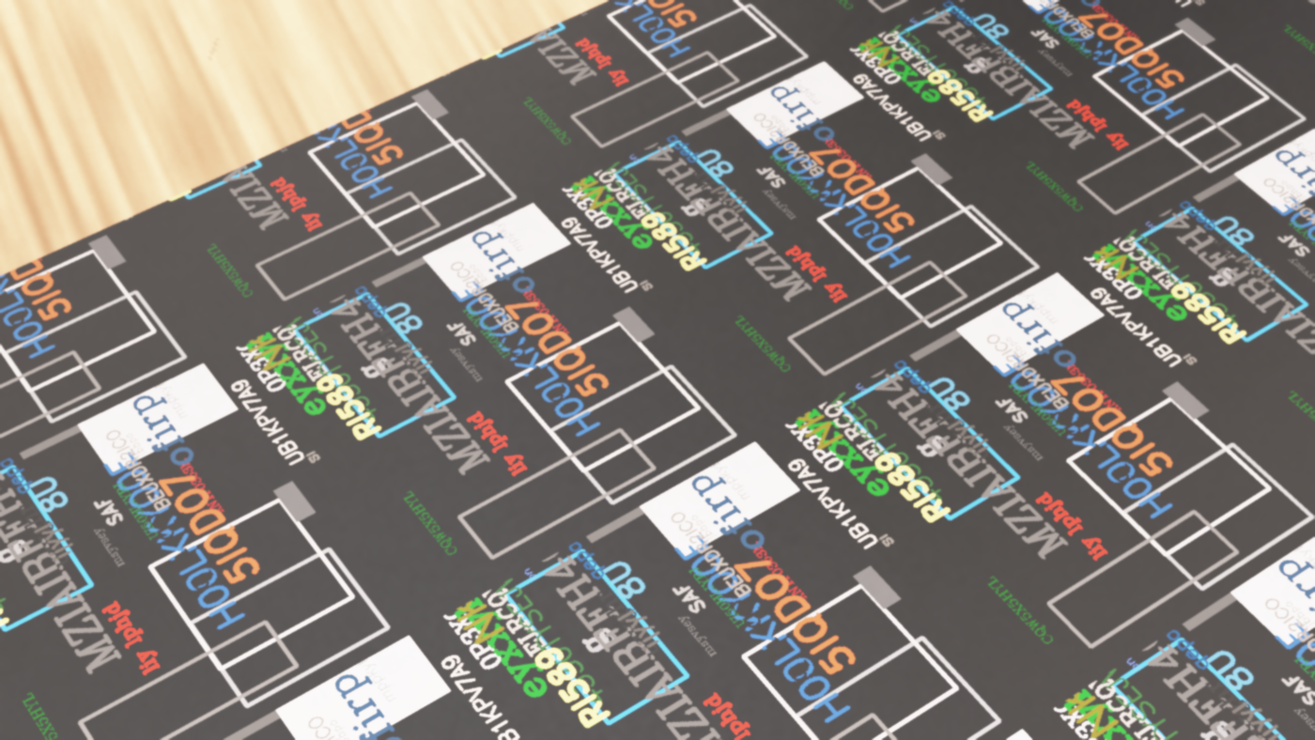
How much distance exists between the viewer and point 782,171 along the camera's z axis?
34.2 centimetres

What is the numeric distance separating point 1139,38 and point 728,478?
0.112 m

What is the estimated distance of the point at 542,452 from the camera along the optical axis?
306 mm

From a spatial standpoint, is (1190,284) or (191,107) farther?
(191,107)

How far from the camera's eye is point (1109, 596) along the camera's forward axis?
11.51 inches

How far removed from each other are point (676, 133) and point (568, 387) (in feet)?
0.173

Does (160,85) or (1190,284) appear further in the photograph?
(160,85)

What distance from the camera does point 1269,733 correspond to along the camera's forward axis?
28.0 centimetres

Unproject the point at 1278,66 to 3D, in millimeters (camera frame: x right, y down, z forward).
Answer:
(98, -48, 358)

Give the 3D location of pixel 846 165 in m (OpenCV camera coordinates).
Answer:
(0.029, -0.031, 0.342)

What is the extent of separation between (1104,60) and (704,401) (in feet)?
0.312

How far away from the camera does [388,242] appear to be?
1.086 ft

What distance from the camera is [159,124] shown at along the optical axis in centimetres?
36.7

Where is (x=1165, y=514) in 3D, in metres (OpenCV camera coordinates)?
(0.067, 0.019, 0.301)

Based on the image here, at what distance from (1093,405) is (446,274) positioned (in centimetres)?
9.4

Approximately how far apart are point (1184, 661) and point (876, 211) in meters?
0.085

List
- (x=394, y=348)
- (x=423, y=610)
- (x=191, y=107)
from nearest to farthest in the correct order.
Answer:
1. (x=423, y=610)
2. (x=394, y=348)
3. (x=191, y=107)

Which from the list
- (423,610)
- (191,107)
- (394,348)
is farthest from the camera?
(191,107)

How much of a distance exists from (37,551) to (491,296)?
0.073 metres

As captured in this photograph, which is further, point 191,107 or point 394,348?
point 191,107

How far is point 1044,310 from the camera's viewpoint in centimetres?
32.4

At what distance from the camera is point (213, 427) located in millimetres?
308

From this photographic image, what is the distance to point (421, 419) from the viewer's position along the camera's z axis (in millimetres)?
310
